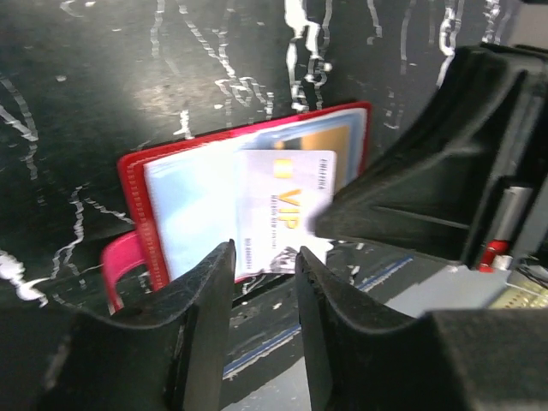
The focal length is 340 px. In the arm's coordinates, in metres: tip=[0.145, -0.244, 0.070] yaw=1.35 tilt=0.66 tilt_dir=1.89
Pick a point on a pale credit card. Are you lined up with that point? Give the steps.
Pale credit card: at (284, 186)
Where the gripper would land if it went straight down: (214, 202)
Gap right in the picture ≈ 0.037 m
Gap up in the picture ≈ 0.006 m
Picture right, in the arm's axes = (cos(yaw), sin(yaw)) = (cos(1.35), sin(1.35)) = (0.219, 0.976)
Picture up, in the arm's axes = (-sin(yaw), cos(yaw)) = (-0.976, 0.219)
Move = gap right × picture right + gap up × picture up = 0.037 × (0.219, 0.976) + 0.006 × (-0.976, 0.219) = (0.002, 0.037) m
Goal = tip + move = (0.145, -0.244) + (0.002, 0.037) = (0.147, -0.207) m
Length of the move = √(0.002² + 0.037²) = 0.037 m
Lined up (within 0.02 m)? 0.037 ≥ 0.02, so no
